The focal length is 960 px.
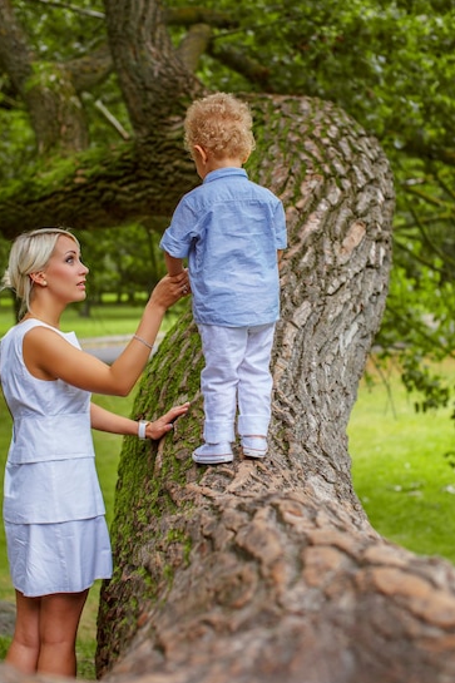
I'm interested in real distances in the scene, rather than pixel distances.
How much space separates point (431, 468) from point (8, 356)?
14420 millimetres

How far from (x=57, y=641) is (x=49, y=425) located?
648mm

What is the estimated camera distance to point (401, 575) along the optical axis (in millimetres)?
1627

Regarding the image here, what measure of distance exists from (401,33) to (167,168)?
232 cm

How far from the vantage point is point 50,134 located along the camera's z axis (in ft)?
23.2

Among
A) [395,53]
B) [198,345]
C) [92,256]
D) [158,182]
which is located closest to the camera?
[198,345]

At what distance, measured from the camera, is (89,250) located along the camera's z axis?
12574mm

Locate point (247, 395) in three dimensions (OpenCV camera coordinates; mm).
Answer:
(63, 170, 3028)

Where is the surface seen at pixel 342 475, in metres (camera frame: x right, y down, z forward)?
(0.39, 0.45, 3.24)

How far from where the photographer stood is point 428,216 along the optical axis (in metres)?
11.3

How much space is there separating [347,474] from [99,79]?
18.2 ft

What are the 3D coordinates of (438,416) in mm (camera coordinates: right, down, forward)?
(4439, 1585, 20256)

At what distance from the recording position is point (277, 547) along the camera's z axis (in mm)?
1928

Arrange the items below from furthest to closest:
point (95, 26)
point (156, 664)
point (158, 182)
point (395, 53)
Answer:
point (95, 26) > point (395, 53) > point (158, 182) > point (156, 664)

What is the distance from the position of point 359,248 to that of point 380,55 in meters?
3.35

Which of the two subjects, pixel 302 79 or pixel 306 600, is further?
pixel 302 79

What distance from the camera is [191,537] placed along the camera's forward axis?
2.37 meters

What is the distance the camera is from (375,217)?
4.71m

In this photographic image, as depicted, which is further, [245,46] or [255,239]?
[245,46]

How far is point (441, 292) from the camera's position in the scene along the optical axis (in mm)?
10208

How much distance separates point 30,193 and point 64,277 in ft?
12.3

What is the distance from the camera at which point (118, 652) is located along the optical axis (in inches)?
95.7

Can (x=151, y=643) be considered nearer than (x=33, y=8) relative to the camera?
Yes
